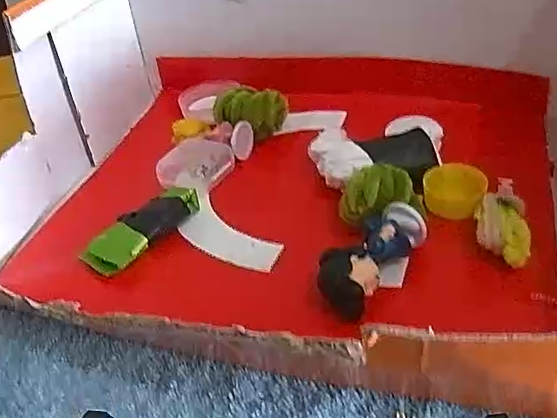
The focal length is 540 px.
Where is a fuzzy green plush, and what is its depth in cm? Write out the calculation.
Location: (261, 107)
Edge pixels: (220, 96), (284, 122)
Size in the image = √((284 - 220)² + (122 - 96)²) = 69 px
Real size ≈ 3.9 cm
Depth = focal length × real size / size in the image = 540 × 3.9 / 69 = 30.5 cm
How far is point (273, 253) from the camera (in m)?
0.232
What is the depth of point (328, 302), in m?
0.197
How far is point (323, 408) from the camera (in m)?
0.184
